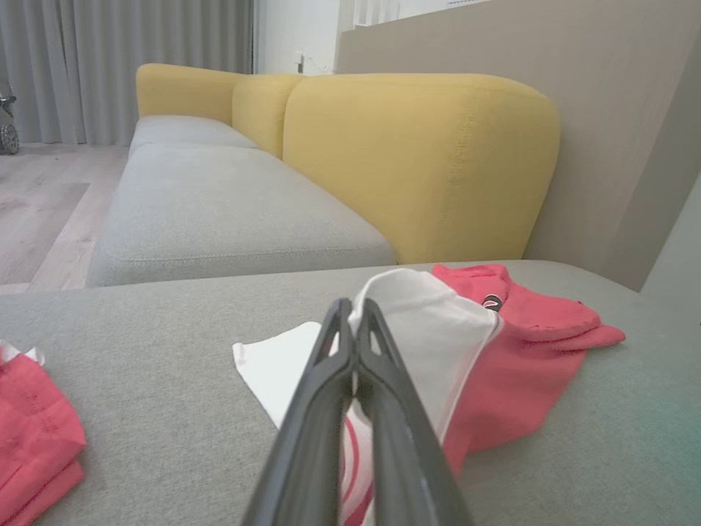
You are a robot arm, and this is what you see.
From where the picture was taken, pixel (643, 256) is about 79.9 centimeters away.
From where the picture was taken, pixel (65, 47) is about 269.7 centimeters away.
Looking at pixel (505, 25) and pixel (548, 115), the one further back is pixel (505, 25).
Between pixel (566, 201) and pixel (131, 98), the one more in the foreground is pixel (566, 201).
The distance from the camera to pixel (580, 219) is 76.2 centimeters.
A string stretched from pixel (505, 25) to pixel (643, 256) would measure 66.2 centimeters.
